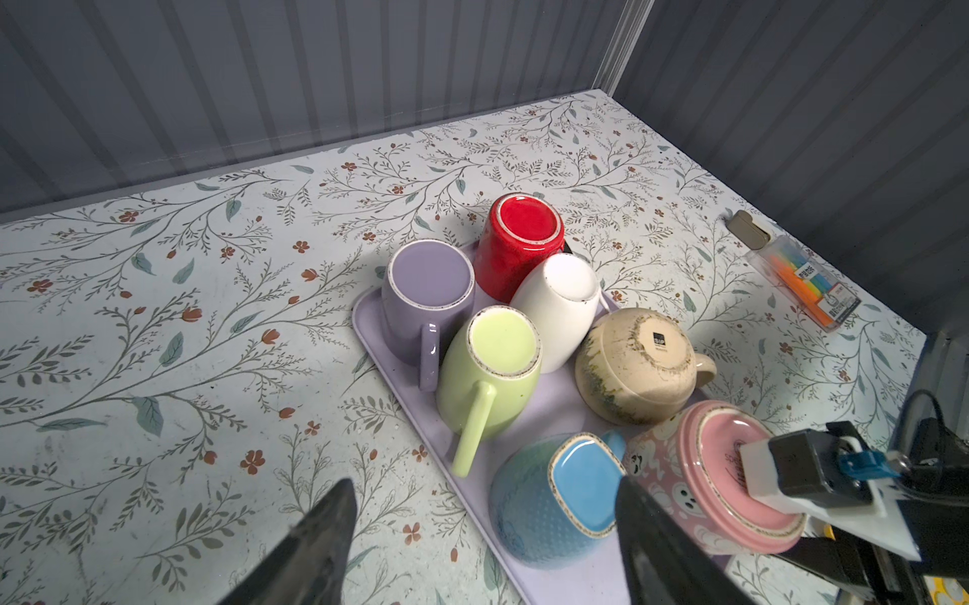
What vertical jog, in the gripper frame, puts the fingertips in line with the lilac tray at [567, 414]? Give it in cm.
Move 15.6 cm down.

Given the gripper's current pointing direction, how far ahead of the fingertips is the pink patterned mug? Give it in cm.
The pink patterned mug: 7.6 cm.

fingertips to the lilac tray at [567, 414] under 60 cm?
Yes.

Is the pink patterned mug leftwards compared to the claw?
No.

